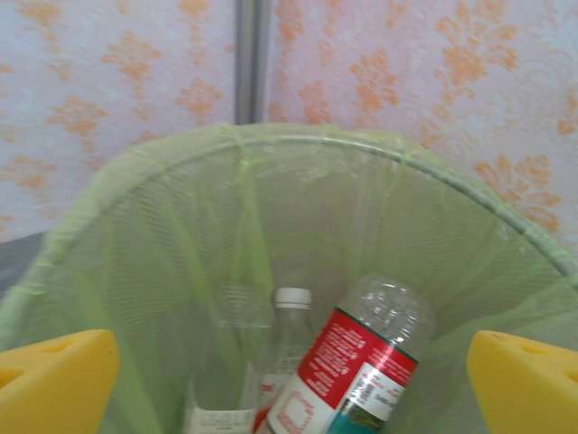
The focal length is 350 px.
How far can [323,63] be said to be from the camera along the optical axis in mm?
341

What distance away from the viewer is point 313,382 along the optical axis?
230mm

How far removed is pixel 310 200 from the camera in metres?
0.251

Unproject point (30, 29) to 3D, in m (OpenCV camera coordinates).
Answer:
(-0.247, -0.174, 0.330)

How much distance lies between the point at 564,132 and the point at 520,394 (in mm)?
160

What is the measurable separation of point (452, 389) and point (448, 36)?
0.732ft

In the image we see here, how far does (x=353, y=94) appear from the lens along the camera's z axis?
0.316 meters

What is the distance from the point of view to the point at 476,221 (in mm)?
212

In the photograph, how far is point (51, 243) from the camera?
0.482 feet

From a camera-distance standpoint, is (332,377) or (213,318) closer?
(332,377)

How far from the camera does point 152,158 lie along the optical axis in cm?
18.9

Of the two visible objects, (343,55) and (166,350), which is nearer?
(166,350)

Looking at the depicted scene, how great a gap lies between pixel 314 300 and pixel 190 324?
126mm

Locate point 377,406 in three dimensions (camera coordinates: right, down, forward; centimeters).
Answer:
(5.3, 12.0, 21.9)

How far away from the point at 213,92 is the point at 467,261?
0.376m

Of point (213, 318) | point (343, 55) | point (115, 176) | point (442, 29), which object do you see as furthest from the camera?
point (343, 55)

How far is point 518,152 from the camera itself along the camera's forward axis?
202 millimetres
